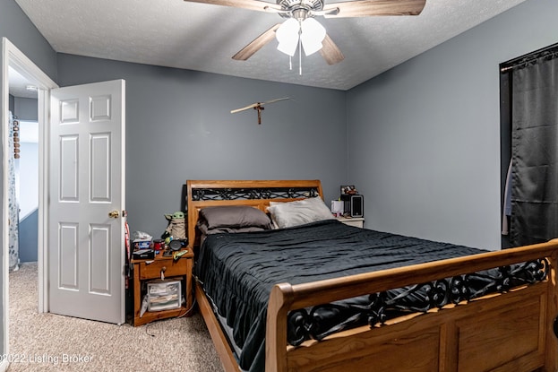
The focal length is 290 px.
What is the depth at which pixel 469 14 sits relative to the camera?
240 centimetres

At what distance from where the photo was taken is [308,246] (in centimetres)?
227

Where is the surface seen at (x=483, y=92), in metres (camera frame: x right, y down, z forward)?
(1.79, -0.82, 2.56)

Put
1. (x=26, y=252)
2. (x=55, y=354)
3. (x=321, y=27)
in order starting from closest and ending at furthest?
(x=321, y=27), (x=55, y=354), (x=26, y=252)

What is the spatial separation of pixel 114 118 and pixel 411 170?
3090mm

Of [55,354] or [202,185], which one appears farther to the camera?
[202,185]

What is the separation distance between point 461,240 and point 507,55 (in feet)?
5.33

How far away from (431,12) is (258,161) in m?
2.33

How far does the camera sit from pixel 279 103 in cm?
388

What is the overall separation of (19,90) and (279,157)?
3791 mm

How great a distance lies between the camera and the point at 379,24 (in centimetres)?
252

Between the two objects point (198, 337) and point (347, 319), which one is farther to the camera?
point (198, 337)

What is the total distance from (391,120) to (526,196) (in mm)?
1660

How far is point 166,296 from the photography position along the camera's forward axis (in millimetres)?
2725

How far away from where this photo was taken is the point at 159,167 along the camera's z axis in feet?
10.9

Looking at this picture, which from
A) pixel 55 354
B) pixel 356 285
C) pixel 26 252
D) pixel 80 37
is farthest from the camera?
pixel 26 252

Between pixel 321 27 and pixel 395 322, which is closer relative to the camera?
pixel 395 322

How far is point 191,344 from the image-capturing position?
90.8 inches

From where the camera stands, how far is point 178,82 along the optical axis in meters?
3.40

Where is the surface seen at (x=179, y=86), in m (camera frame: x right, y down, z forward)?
(-1.16, -1.16, 3.41)

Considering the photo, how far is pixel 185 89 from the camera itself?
343cm

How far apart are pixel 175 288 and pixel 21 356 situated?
1.13 metres

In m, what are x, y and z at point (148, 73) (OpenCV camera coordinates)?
(-1.47, -1.27, 3.28)
